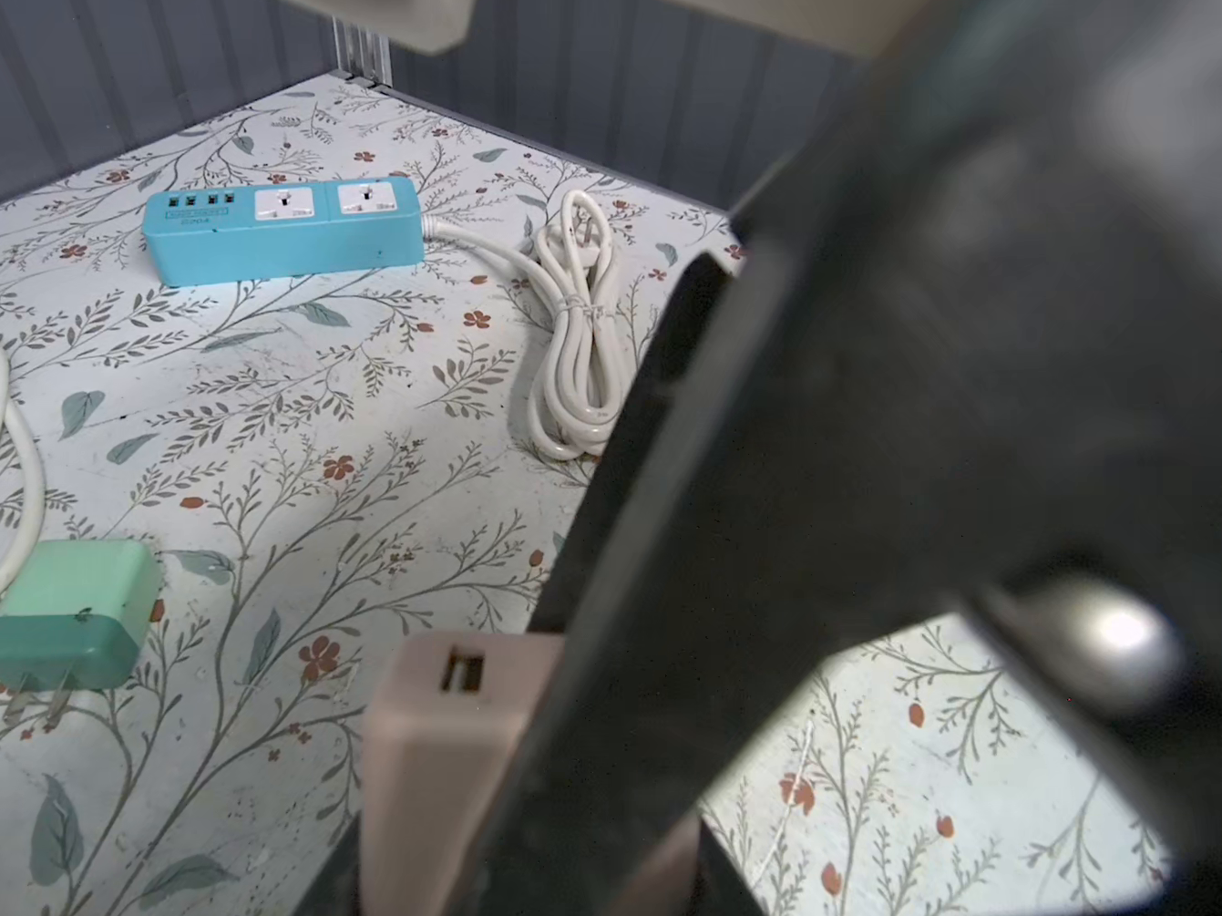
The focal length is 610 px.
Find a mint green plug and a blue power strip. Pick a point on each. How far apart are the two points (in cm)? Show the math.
Mint green plug: at (68, 630), depth ≈ 20.5 cm
Blue power strip: at (232, 234), depth ≈ 35.5 cm
Offset in the image plane ≈ 18.2 cm
Depth offset = 35.5 - 20.5 = 15.0 cm
Straight-line distance = √(offset in the image plane² + depth offset²) = √(18.2² + 15.0²) = 23.6 cm
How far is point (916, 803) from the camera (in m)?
0.214
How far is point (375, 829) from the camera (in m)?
0.067
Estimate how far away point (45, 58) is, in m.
0.435
